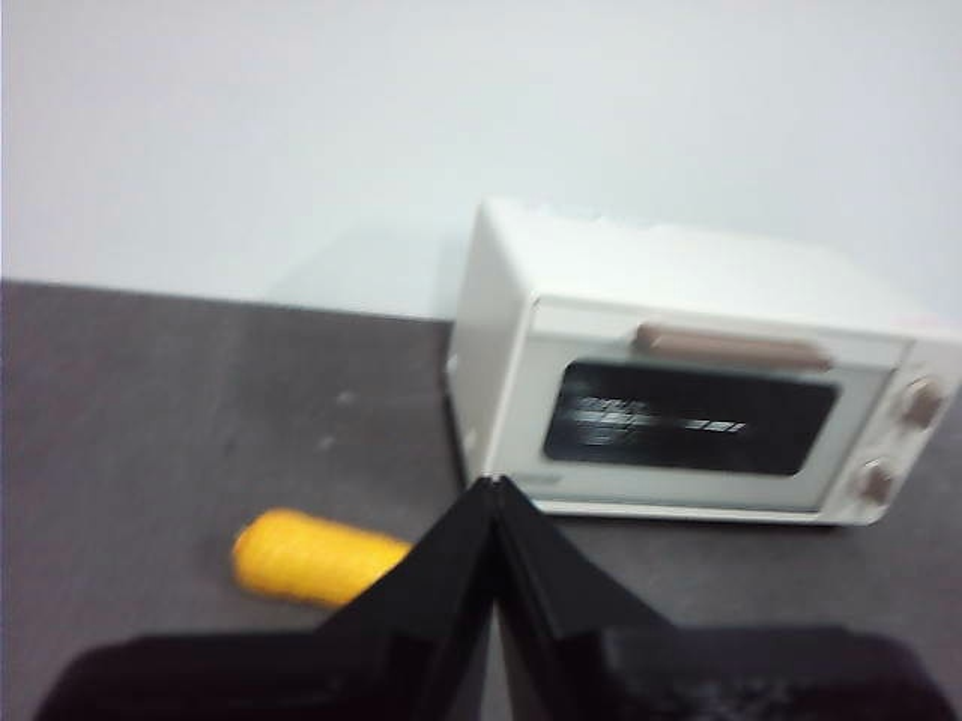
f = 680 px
1. In the wrist-mounted camera's picture, how far above or below the tool's aim does the corn cob near (307, 555) appear?
19.0 cm down
2. What's the spacing between the jaw tips and the oven near (511, 361)?
approx. 33.6 cm
3. Is the corn cob near (307, 555) beyond where the jaws end up after a 40 cm advance along their pointing direction? (Y/N)
N
4. Q: lateral offset of the corn cob near (307, 555) from the end effector's fingertips.
11.5 cm to the left
